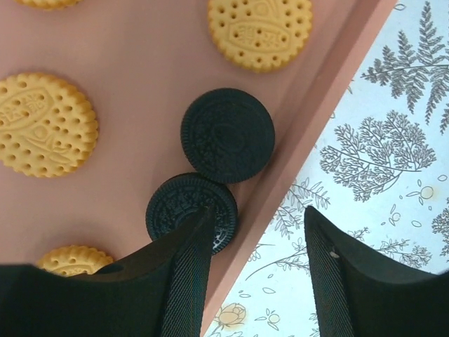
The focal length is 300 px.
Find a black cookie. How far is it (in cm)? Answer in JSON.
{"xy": [227, 126], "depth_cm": 14.8}
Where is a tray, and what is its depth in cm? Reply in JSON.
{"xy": [128, 48], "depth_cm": 14.7}
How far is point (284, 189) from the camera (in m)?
0.161
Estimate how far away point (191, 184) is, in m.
0.152
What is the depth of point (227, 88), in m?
0.144
